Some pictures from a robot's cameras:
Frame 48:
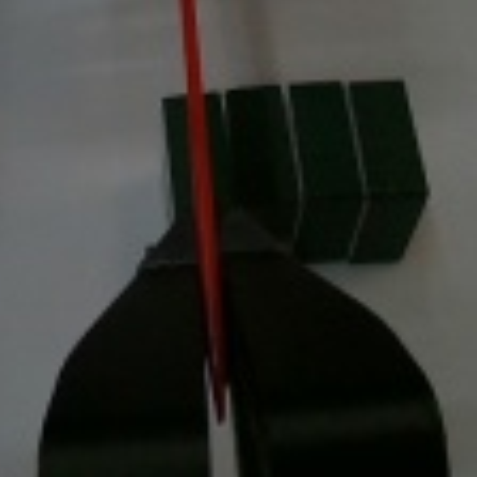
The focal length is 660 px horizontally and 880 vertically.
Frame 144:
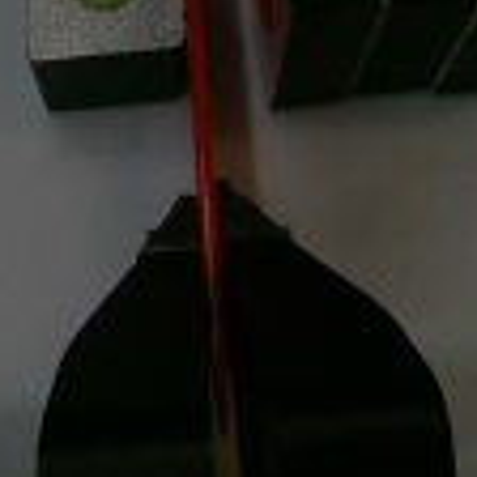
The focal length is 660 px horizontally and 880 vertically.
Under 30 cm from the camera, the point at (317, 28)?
Yes
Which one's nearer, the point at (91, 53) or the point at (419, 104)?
point at (91, 53)
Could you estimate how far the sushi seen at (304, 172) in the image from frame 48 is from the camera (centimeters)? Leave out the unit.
22.3
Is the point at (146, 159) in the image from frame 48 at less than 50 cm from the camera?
Yes
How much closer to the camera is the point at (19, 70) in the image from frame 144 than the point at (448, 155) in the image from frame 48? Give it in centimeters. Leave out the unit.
12.2
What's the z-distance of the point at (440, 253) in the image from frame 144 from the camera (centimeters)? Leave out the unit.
15.2
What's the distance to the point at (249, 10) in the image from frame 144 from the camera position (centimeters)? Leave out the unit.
16.0
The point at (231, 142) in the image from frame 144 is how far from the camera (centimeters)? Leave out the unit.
15.3
